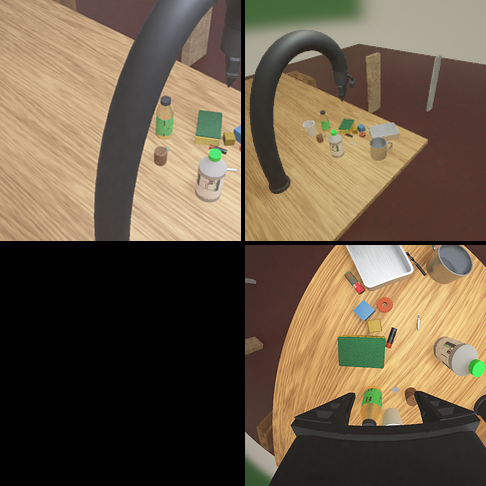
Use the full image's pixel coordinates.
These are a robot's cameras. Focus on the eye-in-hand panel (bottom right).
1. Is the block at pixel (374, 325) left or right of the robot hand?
left
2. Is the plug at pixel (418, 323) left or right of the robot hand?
right
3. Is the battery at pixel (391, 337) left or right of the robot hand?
right
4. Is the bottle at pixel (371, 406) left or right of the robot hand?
left
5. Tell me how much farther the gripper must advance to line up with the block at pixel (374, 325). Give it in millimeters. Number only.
214
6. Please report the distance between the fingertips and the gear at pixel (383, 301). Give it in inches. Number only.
9.8
